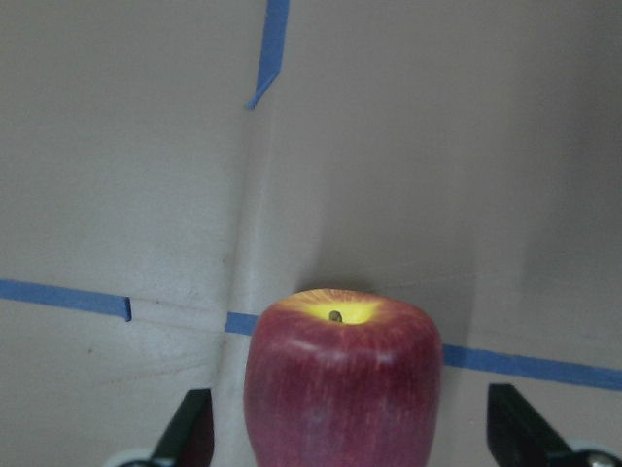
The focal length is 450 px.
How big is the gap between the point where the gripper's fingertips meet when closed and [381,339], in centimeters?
2.4

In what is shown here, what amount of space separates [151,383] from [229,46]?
16.4 centimetres

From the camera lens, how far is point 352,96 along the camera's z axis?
0.663 ft

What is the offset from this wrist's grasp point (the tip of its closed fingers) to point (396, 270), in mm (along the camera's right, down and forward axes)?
(26, -40, 48)

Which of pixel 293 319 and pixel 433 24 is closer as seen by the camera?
pixel 293 319

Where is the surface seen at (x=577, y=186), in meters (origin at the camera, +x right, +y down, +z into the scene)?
(0.117, -0.021, 0.200)

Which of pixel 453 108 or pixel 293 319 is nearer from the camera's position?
pixel 293 319

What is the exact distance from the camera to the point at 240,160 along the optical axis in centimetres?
20.8

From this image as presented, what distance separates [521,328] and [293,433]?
11.8 centimetres

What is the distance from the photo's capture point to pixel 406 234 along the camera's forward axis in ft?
0.677

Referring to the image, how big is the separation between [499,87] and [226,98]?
0.397 ft

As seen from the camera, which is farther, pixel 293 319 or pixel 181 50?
pixel 181 50

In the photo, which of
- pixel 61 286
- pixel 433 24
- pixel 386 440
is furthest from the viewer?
pixel 61 286

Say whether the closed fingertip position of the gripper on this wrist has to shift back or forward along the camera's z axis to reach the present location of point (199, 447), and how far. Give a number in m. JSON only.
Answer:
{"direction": "back", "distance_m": 0.030}

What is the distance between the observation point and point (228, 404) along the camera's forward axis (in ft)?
0.719

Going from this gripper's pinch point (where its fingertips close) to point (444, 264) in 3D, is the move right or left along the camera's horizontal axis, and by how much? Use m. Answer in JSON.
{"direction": "right", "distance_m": 0.048}

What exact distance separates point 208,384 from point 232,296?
46 millimetres

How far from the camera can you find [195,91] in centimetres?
20.6

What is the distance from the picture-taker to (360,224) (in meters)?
0.207

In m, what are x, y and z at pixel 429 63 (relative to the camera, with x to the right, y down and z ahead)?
(0.051, -0.075, 0.199)

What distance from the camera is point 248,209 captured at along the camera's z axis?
21.0 centimetres

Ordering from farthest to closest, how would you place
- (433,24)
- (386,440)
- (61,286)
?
(61,286)
(433,24)
(386,440)

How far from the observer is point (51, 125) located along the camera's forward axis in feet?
0.695

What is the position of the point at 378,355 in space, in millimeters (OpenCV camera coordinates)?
(23, 42, 157)

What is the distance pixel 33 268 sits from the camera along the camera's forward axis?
0.219 metres

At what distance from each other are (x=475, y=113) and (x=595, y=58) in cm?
5.5
